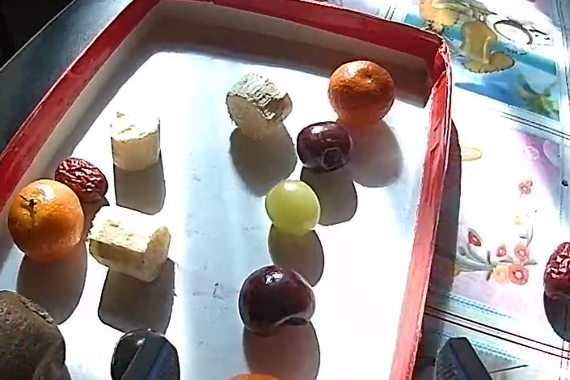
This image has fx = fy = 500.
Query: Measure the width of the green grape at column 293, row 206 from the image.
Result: 2.3 centimeters, roughly.
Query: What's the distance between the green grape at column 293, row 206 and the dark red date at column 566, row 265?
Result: 13.4 centimeters or so.
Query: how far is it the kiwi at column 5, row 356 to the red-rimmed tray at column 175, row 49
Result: Straight line: 21.9 centimeters.
